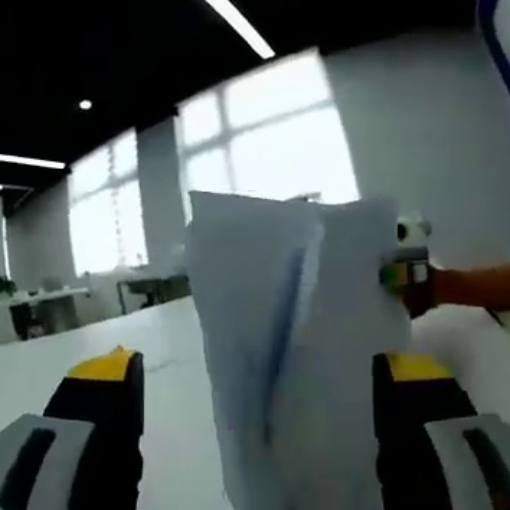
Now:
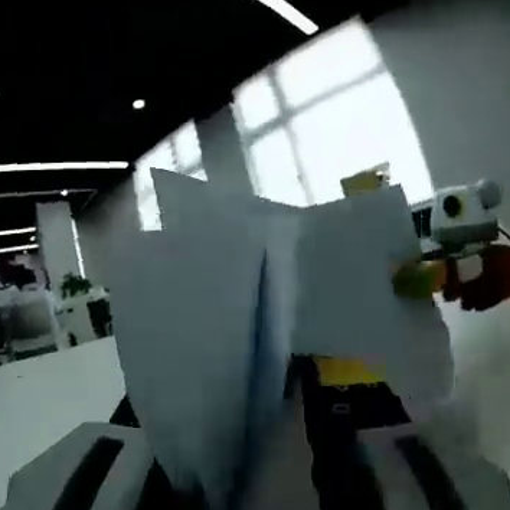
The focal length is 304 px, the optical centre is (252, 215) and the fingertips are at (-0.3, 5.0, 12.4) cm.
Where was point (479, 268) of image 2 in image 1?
[425, 274]
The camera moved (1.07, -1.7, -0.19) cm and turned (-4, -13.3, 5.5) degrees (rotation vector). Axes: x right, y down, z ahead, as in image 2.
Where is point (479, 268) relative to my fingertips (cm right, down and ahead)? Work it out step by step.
In image 1: (425, 274)
Lens distortion: too large to triangulate
Depth by eye ≈ 24.0 cm
Right of the camera ≈ 22.7 cm
Down from the camera ≈ 5.3 cm
Offset = (right, down, depth) - fingertips = (22.7, 5.3, 24.0) - (-0.3, 5.0, 12.4) = (23.0, 0.3, 11.6) cm
If I closed now, would that point be between the fingertips? no
